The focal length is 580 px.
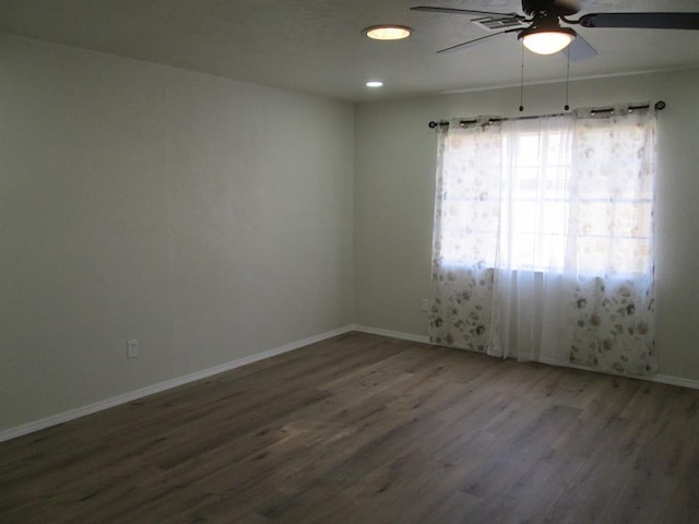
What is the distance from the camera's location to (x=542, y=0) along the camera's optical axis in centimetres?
236

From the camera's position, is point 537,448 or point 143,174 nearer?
point 537,448

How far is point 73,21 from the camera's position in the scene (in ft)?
10.2

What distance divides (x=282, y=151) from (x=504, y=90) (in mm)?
2065

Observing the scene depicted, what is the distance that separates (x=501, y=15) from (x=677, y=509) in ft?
8.07

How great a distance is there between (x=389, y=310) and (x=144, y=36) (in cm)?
361

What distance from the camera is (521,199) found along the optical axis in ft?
16.8

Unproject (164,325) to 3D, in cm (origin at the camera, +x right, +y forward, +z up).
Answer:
(-140, 437, -48)

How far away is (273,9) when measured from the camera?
292 centimetres

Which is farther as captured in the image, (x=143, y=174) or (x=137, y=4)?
(x=143, y=174)

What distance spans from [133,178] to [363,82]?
6.65 ft

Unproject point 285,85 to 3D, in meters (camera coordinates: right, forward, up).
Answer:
(-0.55, 5.00, 1.52)

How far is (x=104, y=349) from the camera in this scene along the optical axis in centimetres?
398

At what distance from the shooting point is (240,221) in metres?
4.92

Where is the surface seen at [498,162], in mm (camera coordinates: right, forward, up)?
(1340, 5195, 898)

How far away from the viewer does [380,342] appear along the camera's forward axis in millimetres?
5859

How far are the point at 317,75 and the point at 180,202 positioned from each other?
1.46 meters

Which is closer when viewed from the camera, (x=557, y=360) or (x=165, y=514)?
(x=165, y=514)

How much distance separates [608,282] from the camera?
15.5 feet

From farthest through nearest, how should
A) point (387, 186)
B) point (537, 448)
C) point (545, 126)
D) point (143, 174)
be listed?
point (387, 186)
point (545, 126)
point (143, 174)
point (537, 448)

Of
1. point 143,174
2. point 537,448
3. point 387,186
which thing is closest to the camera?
point 537,448

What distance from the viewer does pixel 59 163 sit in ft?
12.0

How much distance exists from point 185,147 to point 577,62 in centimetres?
296
